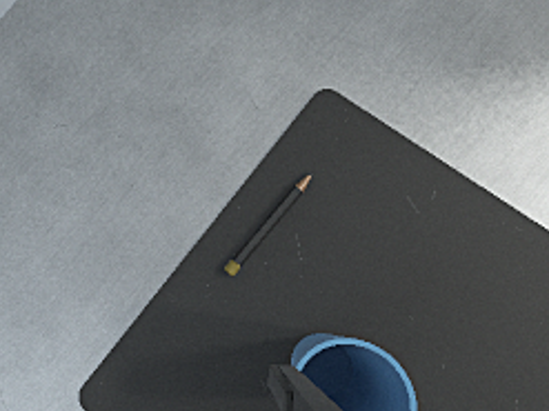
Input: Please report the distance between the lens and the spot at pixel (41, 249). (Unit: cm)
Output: 45.6
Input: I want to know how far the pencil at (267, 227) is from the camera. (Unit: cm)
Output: 45.9
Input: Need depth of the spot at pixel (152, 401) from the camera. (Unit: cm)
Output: 44.9
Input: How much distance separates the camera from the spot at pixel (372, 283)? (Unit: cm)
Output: 46.9
